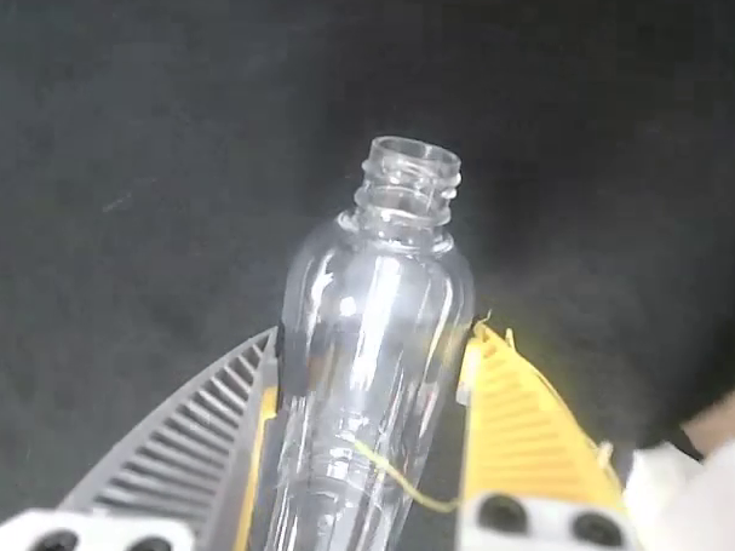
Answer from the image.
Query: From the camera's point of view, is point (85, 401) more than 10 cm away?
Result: Yep
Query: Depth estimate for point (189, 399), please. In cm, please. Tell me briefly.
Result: Point (189, 399) is at a depth of 10.3 cm.
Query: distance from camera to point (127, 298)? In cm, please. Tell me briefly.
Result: Looking through the camera, point (127, 298) is about 16.7 cm away.
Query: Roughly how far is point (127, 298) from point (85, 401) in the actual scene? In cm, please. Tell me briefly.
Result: The actual distance between point (127, 298) and point (85, 401) is close to 4.4 cm.
